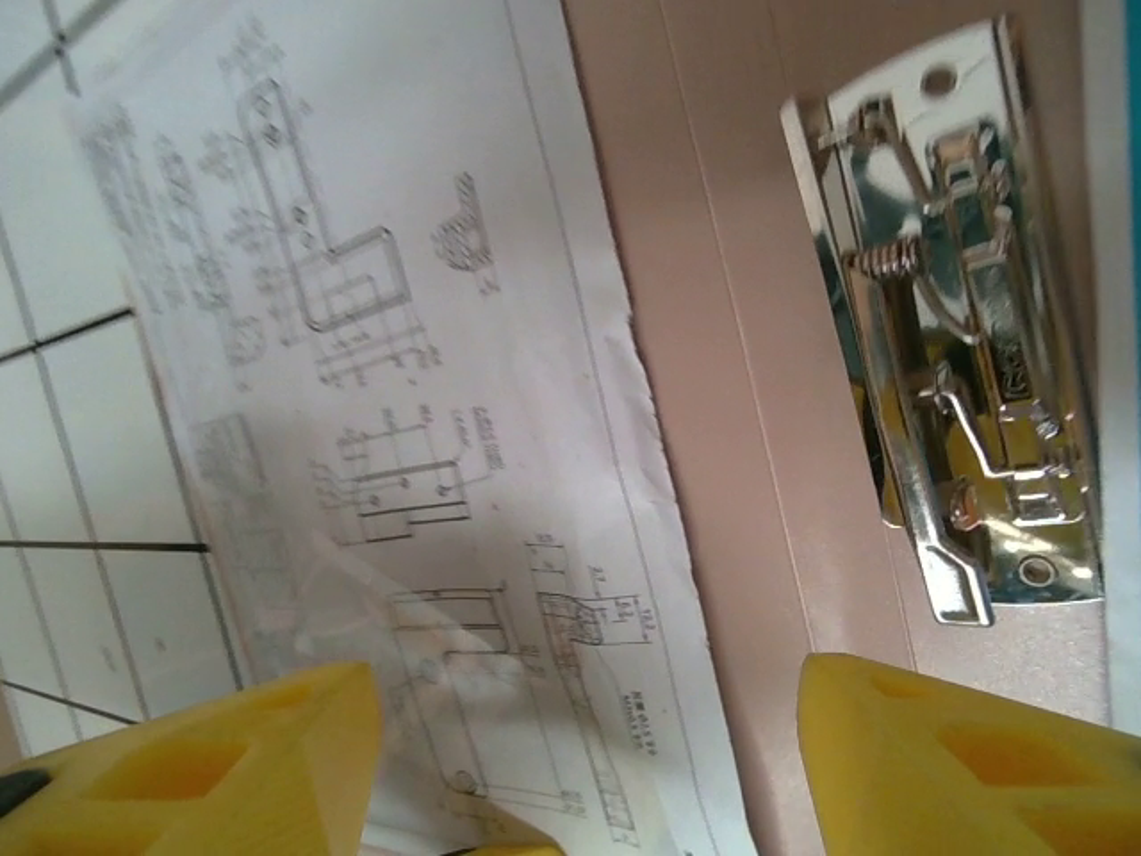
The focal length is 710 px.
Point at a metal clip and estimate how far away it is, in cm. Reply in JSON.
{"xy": [913, 159], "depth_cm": 12.4}
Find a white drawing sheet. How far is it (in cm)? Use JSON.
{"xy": [350, 188], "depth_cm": 19.9}
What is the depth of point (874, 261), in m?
0.131
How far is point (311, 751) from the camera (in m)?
0.073
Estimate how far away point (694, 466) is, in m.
0.161
